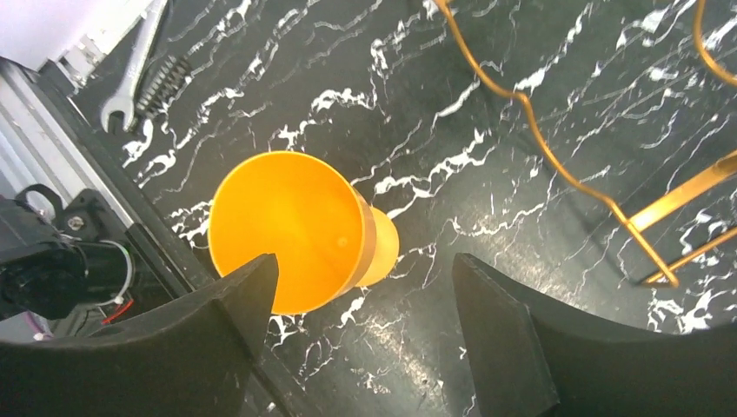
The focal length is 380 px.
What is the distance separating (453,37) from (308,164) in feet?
0.77

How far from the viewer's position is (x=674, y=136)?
0.31 meters

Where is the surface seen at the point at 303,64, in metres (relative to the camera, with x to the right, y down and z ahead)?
(-0.067, -0.151, 0.383)

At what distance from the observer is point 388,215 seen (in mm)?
346

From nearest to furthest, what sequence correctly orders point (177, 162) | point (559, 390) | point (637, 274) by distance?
point (559, 390) → point (637, 274) → point (177, 162)

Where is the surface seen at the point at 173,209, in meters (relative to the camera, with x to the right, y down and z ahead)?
(-0.204, -0.003, 0.391)

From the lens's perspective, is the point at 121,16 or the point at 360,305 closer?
the point at 360,305

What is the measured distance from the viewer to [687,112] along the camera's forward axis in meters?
0.31

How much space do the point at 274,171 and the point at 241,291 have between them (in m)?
0.11

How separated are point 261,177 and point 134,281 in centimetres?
26.6

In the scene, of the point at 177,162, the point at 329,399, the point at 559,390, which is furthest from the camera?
the point at 177,162

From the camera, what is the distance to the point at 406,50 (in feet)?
1.19

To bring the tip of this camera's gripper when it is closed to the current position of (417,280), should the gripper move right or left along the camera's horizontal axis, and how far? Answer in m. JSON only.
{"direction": "right", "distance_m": 0.045}

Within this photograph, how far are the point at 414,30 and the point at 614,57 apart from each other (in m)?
0.18

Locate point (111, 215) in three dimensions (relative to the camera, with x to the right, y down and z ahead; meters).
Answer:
(-0.278, 0.003, 0.403)

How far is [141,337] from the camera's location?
0.07 metres

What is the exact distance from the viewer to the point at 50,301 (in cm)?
29.8

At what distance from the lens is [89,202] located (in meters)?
0.41

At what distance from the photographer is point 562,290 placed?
0.31 metres

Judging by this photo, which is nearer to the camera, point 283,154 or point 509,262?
point 283,154

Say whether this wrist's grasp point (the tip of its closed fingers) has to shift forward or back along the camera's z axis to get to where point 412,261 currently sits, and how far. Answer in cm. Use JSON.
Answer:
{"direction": "forward", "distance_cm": 18.7}

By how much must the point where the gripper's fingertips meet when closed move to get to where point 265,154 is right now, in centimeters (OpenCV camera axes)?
(-5.1, -4.9, 4.3)

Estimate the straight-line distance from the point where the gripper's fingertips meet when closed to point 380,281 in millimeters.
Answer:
196

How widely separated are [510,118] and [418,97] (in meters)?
0.09

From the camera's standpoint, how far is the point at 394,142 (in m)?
0.35

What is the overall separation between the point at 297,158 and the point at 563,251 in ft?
0.78
